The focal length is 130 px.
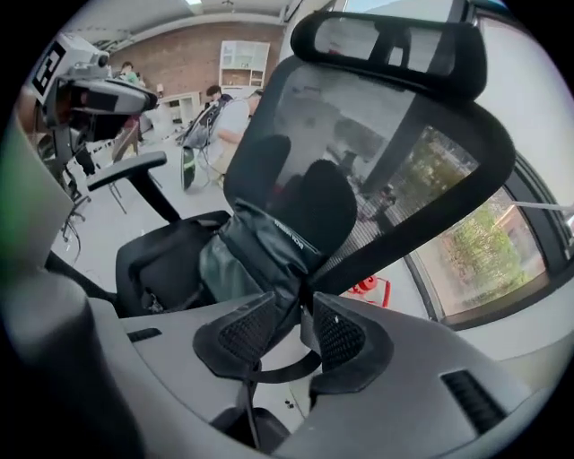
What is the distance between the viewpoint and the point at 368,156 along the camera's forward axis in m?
0.161

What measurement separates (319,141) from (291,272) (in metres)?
0.227

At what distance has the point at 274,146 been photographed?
0.249 metres

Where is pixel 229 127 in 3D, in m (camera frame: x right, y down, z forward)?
(-0.420, -0.687, 0.742)

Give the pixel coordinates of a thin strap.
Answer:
(247,394)

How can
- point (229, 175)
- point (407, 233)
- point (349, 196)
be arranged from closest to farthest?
1. point (407, 233)
2. point (349, 196)
3. point (229, 175)

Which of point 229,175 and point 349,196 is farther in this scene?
point 229,175

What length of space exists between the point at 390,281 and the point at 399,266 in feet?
0.473

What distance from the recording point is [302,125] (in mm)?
213

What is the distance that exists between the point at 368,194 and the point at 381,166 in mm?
42

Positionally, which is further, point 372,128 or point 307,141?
point 307,141

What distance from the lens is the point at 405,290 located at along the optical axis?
1.628 ft

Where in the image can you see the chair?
[170,264]

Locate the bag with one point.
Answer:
(255, 255)

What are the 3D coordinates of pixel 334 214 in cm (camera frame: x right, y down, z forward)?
(6.5, -2.2, 20.1)

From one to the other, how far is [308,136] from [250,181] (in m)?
0.156

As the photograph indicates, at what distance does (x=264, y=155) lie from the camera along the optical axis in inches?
10.41

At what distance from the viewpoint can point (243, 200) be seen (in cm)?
30.8

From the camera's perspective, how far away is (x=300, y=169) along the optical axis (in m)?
0.225

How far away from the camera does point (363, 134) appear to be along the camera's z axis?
0.521 feet
